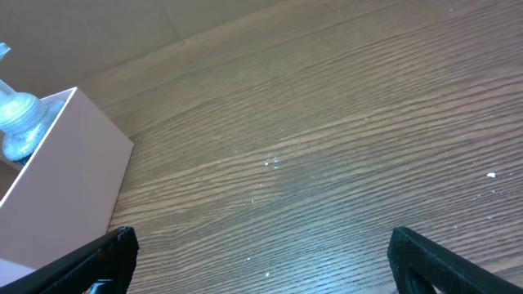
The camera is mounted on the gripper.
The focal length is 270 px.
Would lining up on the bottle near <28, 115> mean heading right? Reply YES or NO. NO
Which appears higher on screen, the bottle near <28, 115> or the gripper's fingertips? the bottle near <28, 115>
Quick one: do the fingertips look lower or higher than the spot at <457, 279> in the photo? higher
